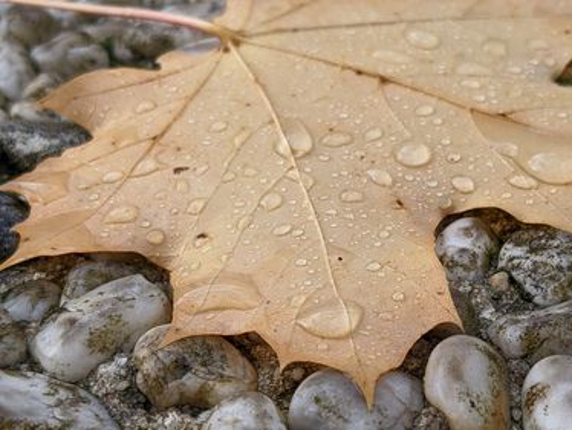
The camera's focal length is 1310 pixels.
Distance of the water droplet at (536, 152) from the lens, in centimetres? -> Depth: 24.0 centimetres.
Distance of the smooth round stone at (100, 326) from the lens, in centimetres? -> Depth: 22.7 centimetres.
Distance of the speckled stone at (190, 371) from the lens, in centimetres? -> Depth: 22.0 centimetres.
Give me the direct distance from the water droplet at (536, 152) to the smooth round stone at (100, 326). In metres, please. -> They're about 0.084 metres apart.
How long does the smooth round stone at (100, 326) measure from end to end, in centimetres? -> I'd guess 2.4 centimetres.
